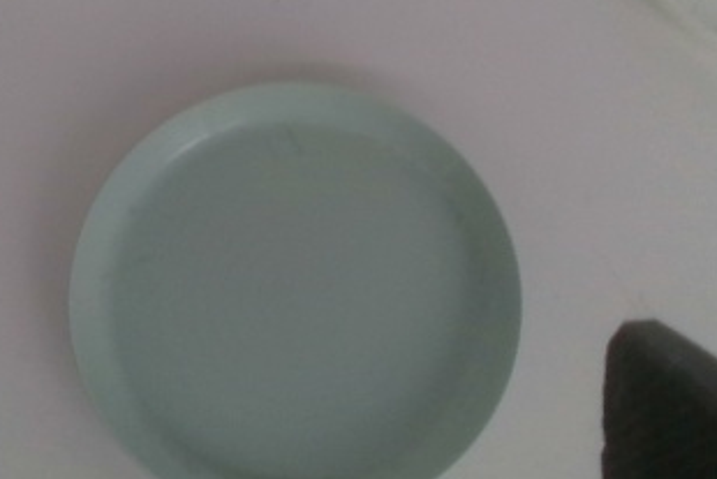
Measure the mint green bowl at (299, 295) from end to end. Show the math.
True span: about 18.5 cm
Edge pixels: (138, 146), (453, 462)
Span in pixels = sqrt((453 - 138)^2 + (462 - 146)^2) = 446 px
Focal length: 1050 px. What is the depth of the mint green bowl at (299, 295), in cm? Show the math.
Distance from the camera = focal length * true span / span in pixels = 1050 * 18.5 / 446 = 43.6 cm
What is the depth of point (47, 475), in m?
0.421
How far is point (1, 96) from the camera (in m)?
0.490
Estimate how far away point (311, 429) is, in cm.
42.5
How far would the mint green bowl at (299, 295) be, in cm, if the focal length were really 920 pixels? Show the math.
Distance from the camera = focal length * true span / span in pixels = 920 * 18.5 / 446 = 38.2 cm
